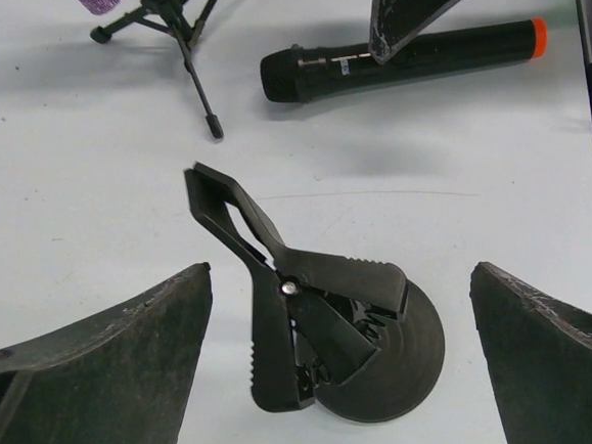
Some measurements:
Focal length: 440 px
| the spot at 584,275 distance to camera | 12.0 in. |
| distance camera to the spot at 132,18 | 17.2 in. |
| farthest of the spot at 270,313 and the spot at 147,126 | The spot at 147,126. |
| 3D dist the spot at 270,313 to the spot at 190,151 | 12.6 in. |
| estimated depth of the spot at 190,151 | 16.5 in. |
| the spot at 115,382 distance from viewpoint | 3.6 in. |
